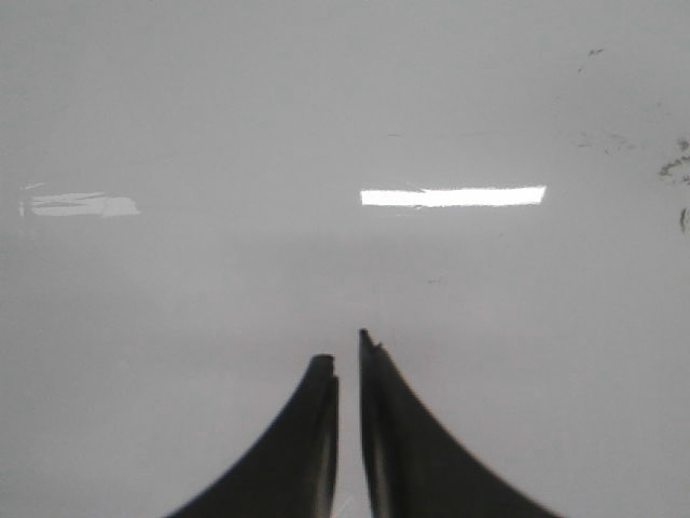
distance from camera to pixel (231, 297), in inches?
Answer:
14.7 in
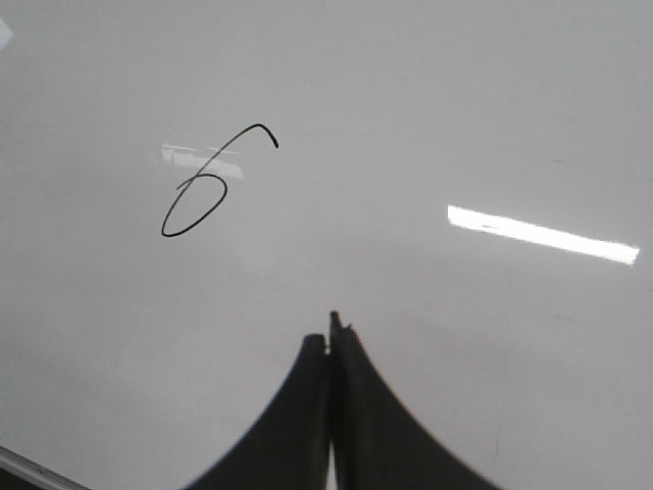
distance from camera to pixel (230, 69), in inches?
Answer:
15.6 in
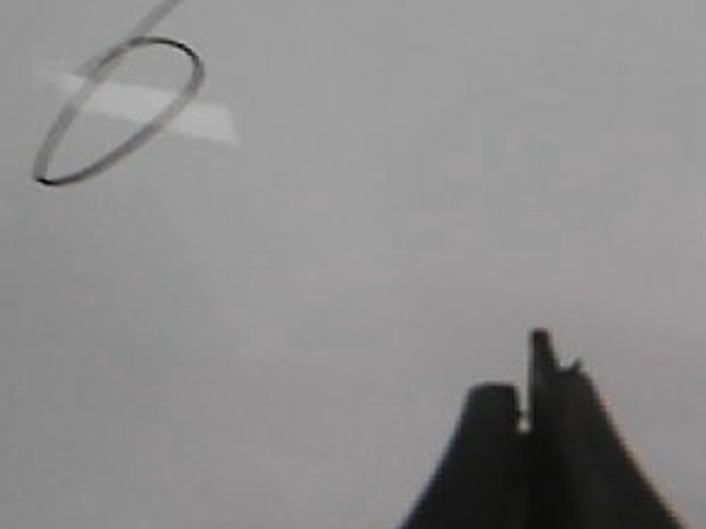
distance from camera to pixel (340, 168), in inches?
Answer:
15.4 in
